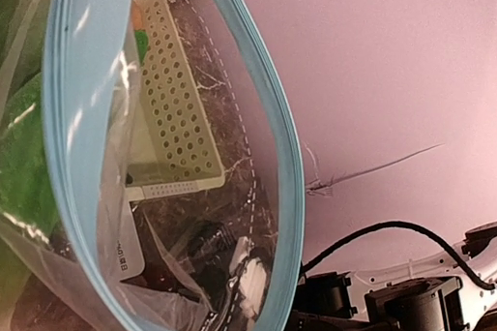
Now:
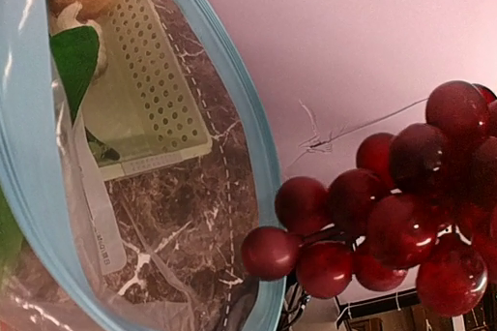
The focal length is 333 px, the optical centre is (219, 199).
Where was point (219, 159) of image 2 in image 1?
[225, 193]
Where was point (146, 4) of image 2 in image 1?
[172, 31]
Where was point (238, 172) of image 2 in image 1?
[240, 208]
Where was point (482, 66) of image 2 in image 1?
[484, 119]
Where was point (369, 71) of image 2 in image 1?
[375, 119]
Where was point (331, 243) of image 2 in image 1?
moved
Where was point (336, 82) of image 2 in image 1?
[342, 128]
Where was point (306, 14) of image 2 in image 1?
[317, 58]
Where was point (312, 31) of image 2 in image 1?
[323, 76]
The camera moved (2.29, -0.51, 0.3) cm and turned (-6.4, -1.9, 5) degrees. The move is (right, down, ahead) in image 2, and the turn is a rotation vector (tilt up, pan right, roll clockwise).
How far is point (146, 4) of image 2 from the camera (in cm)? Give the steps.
Same point in image 1: (172, 31)
Lens distortion: too large to triangulate
Depth by eye ≈ 35.9 cm
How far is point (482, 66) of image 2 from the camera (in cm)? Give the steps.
Same point in image 1: (484, 119)
Lens distortion: too large to triangulate
Depth by eye ≈ 47.7 cm
